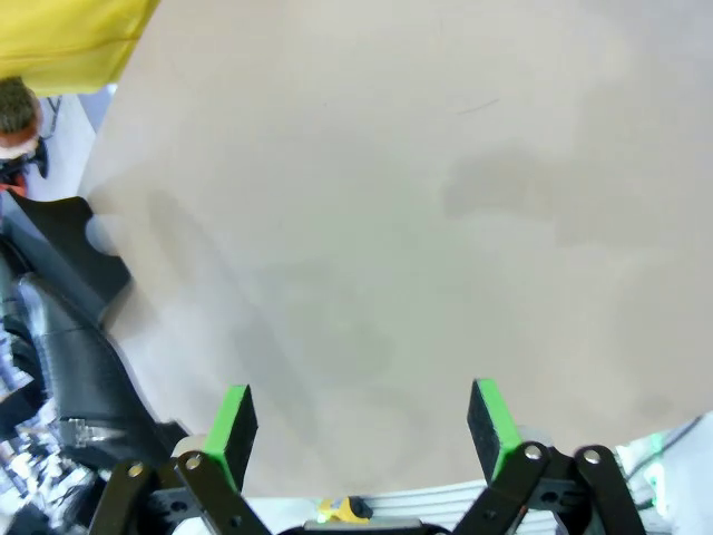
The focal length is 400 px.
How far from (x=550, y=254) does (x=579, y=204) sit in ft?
0.13

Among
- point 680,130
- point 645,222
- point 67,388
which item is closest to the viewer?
point 680,130

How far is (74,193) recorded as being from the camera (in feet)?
7.58

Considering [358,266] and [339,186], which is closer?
[339,186]

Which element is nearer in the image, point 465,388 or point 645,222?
point 645,222

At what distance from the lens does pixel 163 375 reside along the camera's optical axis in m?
0.60

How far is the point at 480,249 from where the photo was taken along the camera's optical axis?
27.8cm

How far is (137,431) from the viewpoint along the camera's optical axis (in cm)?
29.8

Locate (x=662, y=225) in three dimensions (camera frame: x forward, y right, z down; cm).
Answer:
(20.8, 19.8, -3.2)

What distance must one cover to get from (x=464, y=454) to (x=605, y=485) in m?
0.32

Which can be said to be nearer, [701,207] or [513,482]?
[513,482]

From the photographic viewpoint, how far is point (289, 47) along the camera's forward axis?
27.8 cm

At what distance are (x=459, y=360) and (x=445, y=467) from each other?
14.4cm

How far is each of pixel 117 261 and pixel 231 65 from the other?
1.152 feet

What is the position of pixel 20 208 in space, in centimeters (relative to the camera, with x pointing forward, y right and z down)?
(42.2, -47.3, -9.3)

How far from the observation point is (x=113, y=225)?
496 millimetres

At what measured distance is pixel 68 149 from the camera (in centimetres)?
218.9

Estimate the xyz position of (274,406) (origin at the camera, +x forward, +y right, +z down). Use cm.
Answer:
(47.7, -10.2, 16.2)

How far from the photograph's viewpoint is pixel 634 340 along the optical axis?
0.806 ft

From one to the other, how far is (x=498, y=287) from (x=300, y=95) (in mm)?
210

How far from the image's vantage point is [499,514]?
2.75 inches

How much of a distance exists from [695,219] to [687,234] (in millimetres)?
12

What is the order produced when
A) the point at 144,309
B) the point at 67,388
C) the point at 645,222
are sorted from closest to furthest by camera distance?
1. the point at 645,222
2. the point at 67,388
3. the point at 144,309
